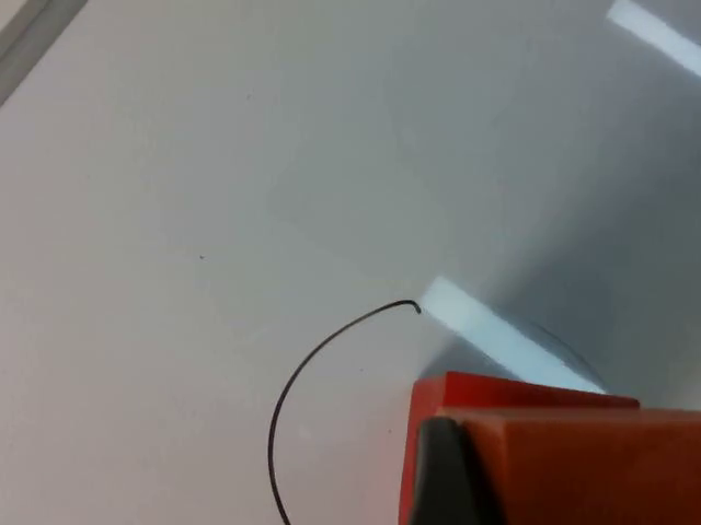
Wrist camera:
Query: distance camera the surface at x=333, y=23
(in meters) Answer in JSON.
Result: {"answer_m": 0.248}
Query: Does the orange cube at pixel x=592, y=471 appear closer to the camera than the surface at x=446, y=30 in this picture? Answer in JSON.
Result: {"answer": true}
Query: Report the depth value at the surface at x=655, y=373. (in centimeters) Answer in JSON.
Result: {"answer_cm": 22.5}
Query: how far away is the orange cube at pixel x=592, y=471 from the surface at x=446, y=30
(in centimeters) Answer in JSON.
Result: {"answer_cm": 19.6}
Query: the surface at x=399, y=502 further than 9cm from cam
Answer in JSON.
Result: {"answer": true}
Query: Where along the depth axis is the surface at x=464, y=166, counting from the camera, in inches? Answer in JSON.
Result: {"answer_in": 9.3}
